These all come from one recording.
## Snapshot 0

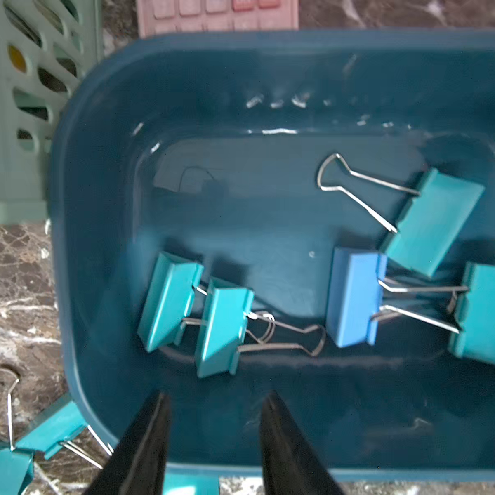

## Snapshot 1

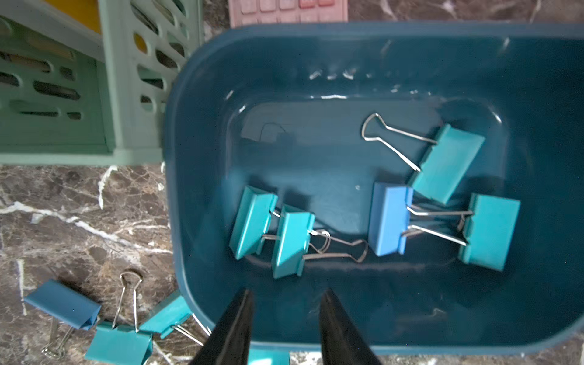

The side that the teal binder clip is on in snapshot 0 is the right.
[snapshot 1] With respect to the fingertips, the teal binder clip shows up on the right side of the frame.
